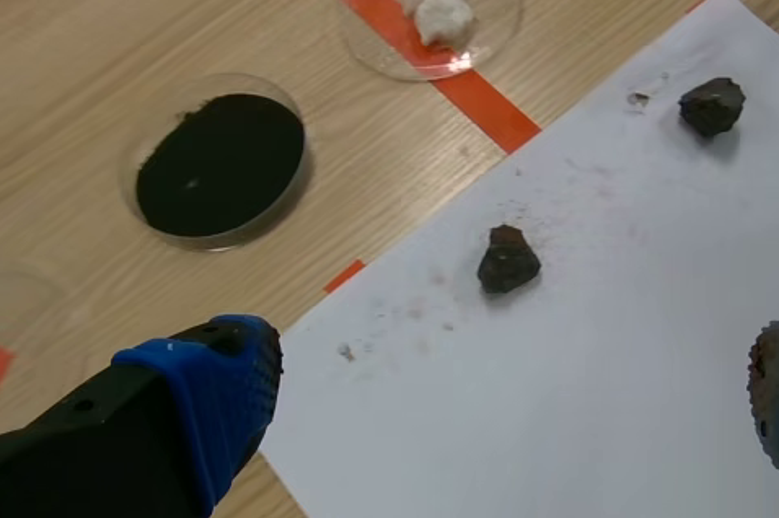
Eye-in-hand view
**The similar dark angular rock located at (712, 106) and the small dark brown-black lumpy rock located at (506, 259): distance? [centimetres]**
11.3

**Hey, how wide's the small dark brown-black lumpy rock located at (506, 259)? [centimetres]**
2.2

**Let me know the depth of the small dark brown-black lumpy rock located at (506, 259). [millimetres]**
256

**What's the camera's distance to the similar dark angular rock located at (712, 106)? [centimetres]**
27.2

